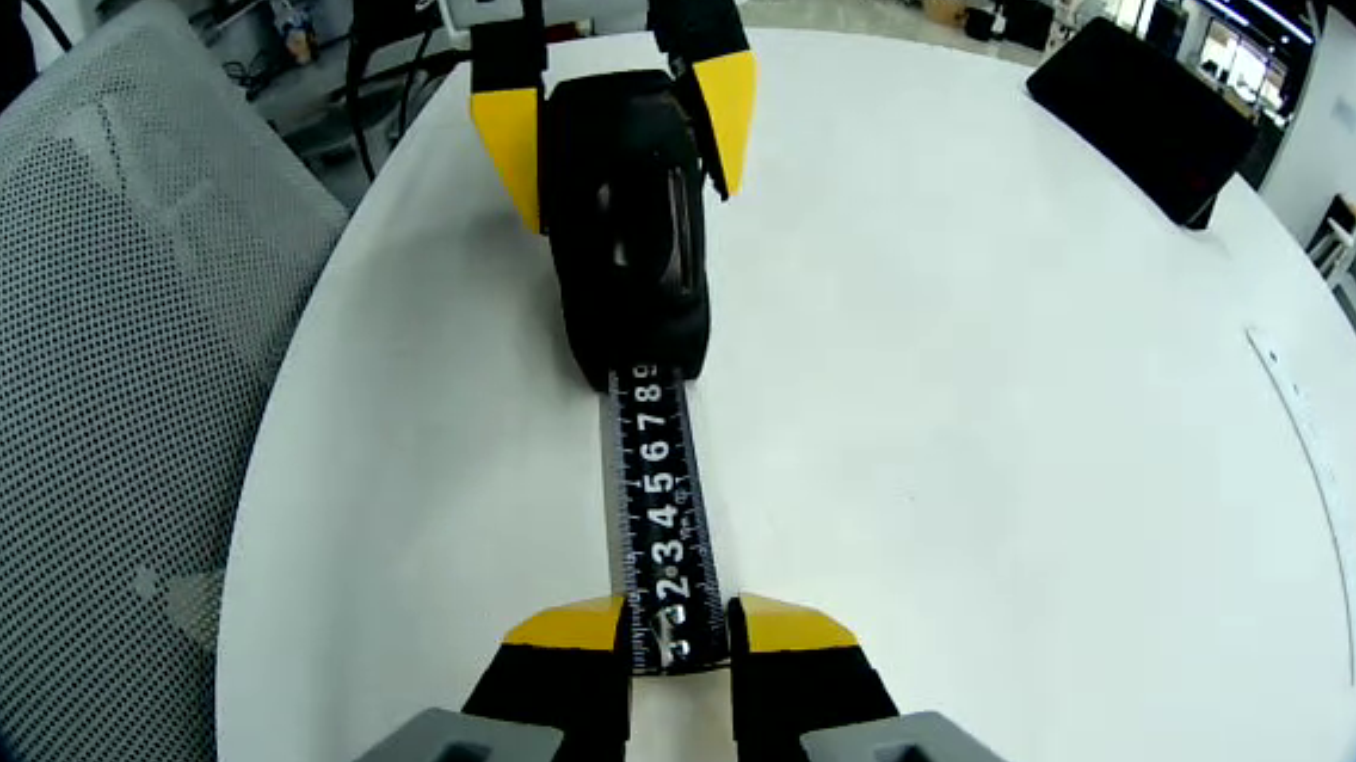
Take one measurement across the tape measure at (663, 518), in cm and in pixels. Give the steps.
Real size ≈ 2.3 cm
Endpoints: (617, 525), (702, 513)
Apparent size = √((702 − 617)² + (525 − 513)²) = 86 px
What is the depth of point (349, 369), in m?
0.179
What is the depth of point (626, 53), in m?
0.384
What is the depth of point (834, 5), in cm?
309.1
